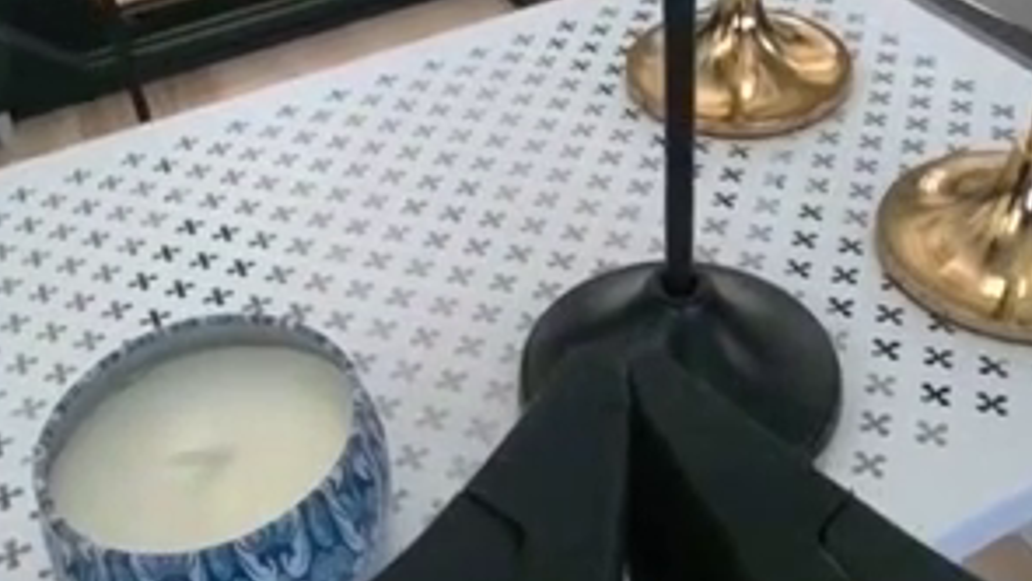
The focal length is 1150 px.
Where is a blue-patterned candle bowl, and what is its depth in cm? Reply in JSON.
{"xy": [271, 579], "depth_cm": 18.5}
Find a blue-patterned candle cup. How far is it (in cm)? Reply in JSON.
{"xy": [215, 509], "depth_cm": 18.9}
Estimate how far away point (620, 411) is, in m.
0.089
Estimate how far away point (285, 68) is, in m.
0.670
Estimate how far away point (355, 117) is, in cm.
34.2
